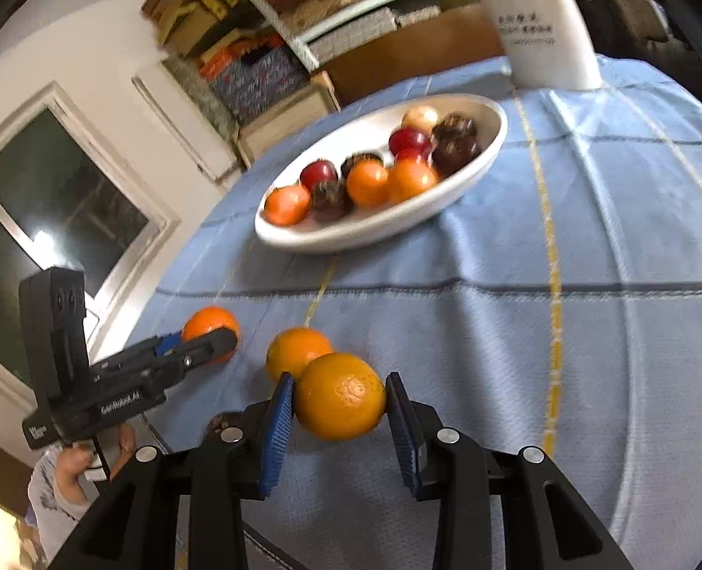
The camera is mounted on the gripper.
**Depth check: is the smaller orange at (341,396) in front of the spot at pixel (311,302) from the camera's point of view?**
yep

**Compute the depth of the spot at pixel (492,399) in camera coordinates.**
10.6 cm

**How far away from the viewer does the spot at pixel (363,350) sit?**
16.0 cm

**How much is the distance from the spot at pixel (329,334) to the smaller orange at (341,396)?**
8.2 cm

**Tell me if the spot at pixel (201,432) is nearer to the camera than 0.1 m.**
nope

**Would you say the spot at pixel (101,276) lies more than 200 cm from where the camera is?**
nope

